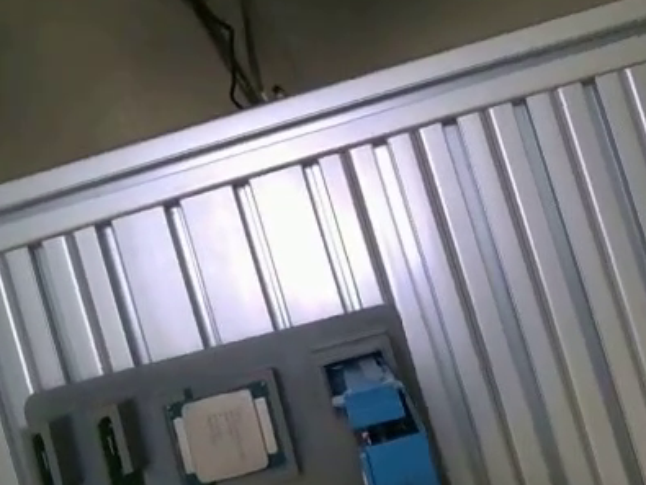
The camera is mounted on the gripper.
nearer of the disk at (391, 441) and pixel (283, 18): the disk at (391, 441)
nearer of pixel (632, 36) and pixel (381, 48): pixel (632, 36)
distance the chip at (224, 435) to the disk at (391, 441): 16 cm
